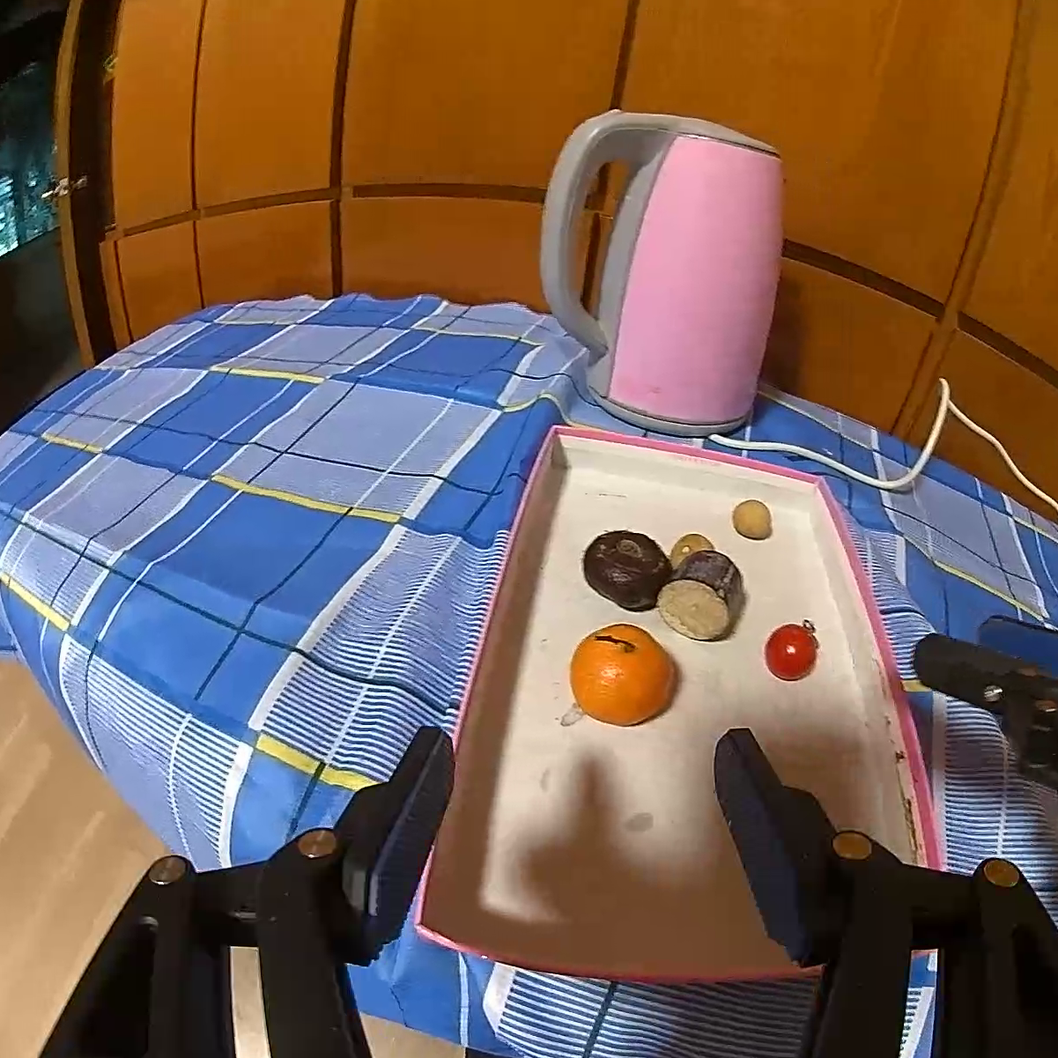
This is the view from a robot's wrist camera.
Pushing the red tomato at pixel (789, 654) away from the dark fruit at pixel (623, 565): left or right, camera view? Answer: Right
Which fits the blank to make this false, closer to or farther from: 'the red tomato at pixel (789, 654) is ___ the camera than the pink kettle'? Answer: Farther from
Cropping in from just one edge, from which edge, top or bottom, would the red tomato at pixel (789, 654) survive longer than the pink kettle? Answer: Top
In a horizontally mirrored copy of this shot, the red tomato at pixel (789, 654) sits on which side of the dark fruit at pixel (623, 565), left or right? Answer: Left
